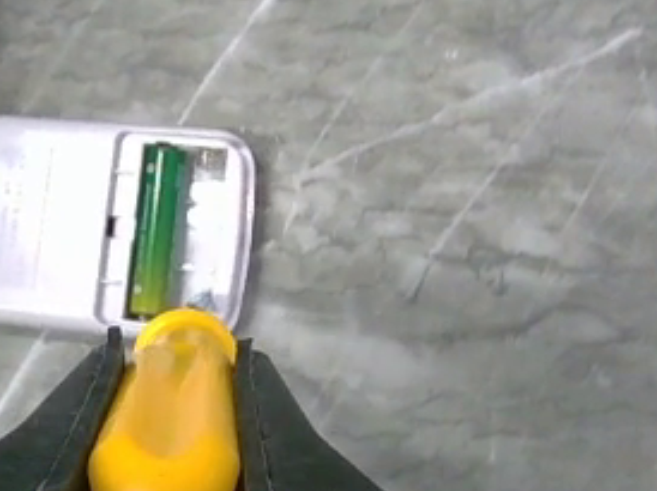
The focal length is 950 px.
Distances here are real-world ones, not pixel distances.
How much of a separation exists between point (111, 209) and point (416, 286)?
0.079 meters

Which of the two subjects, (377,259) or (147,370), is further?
(377,259)

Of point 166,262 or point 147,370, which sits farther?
point 166,262

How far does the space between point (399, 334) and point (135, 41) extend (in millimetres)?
106

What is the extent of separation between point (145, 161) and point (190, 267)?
29mm

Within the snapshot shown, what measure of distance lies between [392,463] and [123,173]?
9.9 cm

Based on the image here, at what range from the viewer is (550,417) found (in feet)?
0.776

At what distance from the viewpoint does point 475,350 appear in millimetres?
239

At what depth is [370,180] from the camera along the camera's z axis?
0.246 meters

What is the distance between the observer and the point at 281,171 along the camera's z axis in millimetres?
248

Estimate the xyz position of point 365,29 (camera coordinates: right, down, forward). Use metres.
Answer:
(0.009, -0.057, 0.251)

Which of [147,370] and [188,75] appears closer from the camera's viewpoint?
[147,370]

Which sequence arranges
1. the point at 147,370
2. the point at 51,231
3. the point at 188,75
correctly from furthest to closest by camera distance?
the point at 188,75 > the point at 51,231 > the point at 147,370

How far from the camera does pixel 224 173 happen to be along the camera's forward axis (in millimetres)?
243

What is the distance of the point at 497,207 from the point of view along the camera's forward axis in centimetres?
24.4

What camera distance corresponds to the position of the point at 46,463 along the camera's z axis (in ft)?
0.311

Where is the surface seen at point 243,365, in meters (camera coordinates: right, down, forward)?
(-0.012, 0.017, 0.134)

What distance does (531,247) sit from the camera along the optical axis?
242 mm

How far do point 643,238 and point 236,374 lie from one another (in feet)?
0.470

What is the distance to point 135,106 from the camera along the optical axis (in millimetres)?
252

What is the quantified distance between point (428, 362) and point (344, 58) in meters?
0.082

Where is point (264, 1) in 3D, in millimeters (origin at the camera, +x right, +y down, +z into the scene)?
(-17, -66, 254)

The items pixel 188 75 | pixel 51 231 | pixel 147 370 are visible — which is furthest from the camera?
pixel 188 75
